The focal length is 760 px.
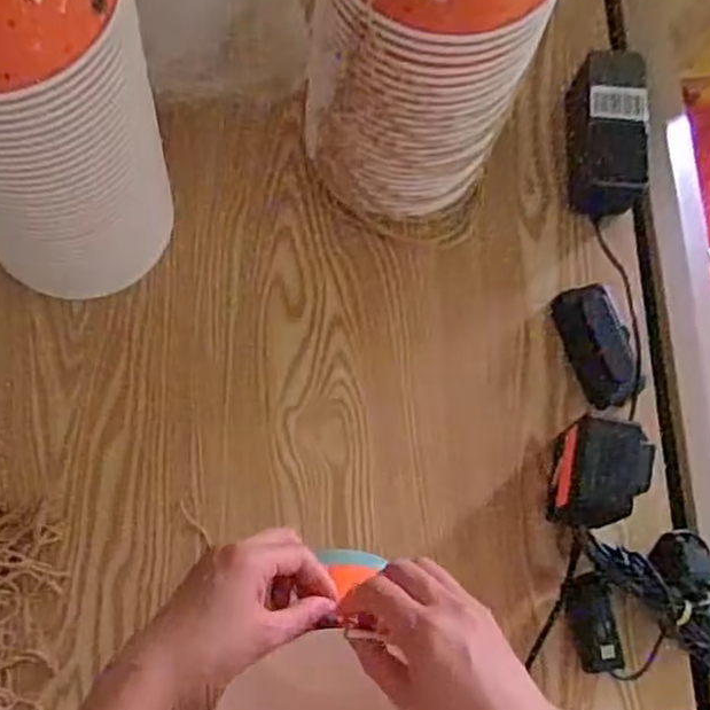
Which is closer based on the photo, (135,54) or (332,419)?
(135,54)

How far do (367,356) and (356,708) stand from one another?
30.1 cm

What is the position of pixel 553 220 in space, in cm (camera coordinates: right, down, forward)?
(17.6, -11.0, 75.4)

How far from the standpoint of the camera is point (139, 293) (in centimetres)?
67.7

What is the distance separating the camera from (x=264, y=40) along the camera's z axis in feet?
2.478

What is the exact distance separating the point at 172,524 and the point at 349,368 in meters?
0.205

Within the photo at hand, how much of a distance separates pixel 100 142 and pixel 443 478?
377mm

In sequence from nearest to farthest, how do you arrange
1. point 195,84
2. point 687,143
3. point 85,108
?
1. point 85,108
2. point 195,84
3. point 687,143

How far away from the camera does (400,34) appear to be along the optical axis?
1.780 feet

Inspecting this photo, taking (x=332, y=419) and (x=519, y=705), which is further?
(x=332, y=419)

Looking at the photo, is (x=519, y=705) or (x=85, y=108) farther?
(x=85, y=108)

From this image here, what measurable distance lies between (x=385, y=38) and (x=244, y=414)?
0.955 feet

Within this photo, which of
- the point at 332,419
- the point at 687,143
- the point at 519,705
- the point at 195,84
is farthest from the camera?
the point at 687,143

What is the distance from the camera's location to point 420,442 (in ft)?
2.186

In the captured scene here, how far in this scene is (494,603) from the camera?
61.9cm

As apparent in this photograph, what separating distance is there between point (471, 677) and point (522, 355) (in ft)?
1.276

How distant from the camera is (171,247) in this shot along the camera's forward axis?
0.692 m

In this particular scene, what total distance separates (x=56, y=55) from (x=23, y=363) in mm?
285

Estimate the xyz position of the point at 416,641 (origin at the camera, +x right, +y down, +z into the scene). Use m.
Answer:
(0.031, 0.146, 0.367)

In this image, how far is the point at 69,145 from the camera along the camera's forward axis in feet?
1.911

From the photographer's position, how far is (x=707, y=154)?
3.312ft

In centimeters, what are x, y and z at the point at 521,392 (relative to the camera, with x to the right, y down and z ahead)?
(14.3, 4.1, 69.1)

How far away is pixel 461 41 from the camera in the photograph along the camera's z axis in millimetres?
547
